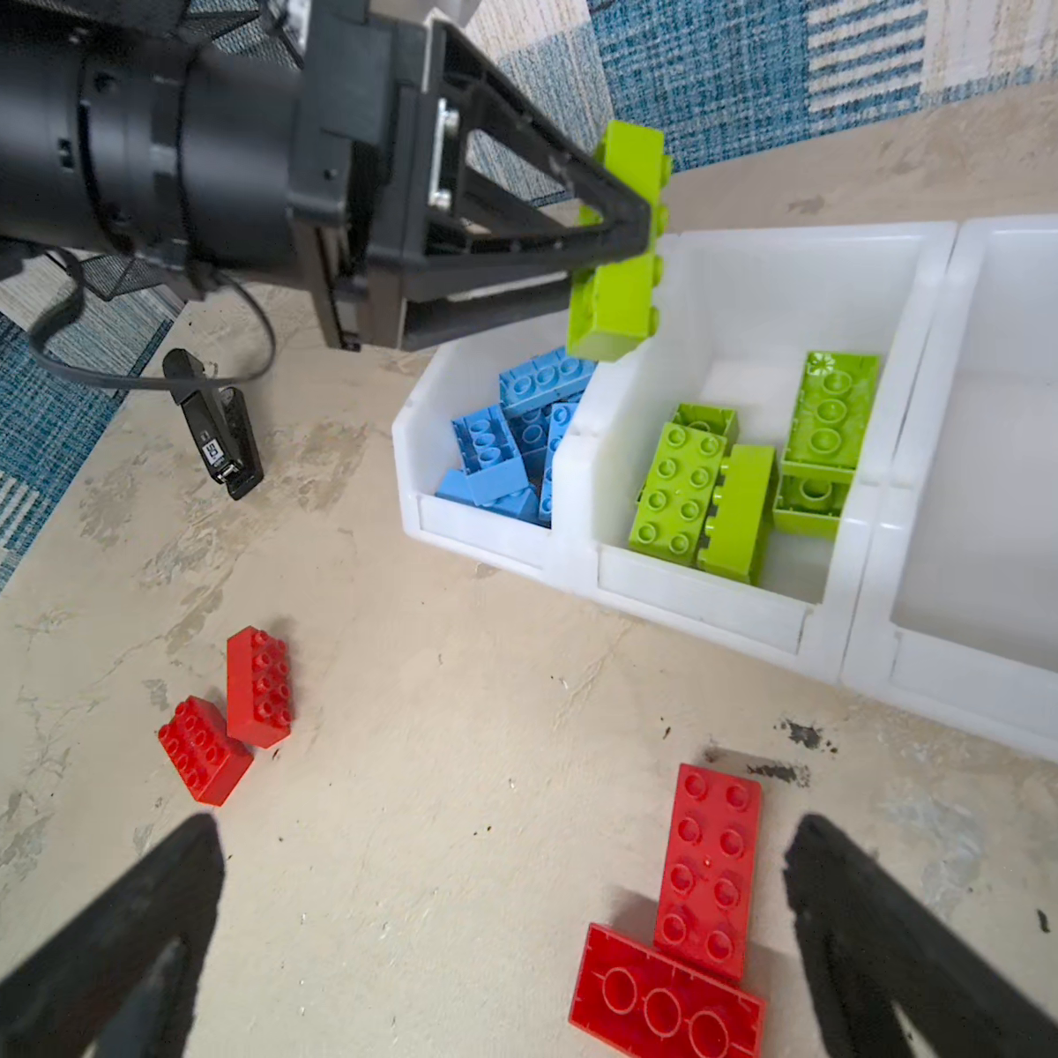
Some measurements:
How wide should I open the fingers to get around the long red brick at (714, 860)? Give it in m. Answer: 0.032 m
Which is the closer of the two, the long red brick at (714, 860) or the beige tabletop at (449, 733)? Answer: The long red brick
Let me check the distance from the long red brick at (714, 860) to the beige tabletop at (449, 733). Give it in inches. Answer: 5.7 in
